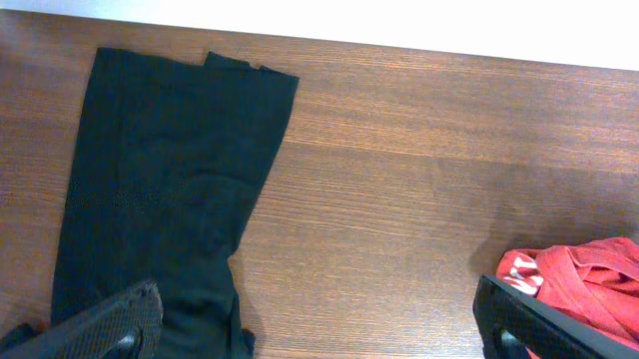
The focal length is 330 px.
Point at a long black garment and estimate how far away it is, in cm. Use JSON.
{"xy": [181, 133], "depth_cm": 40.6}
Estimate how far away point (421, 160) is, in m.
0.417
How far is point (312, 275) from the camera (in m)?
0.388
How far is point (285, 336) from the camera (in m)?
0.375
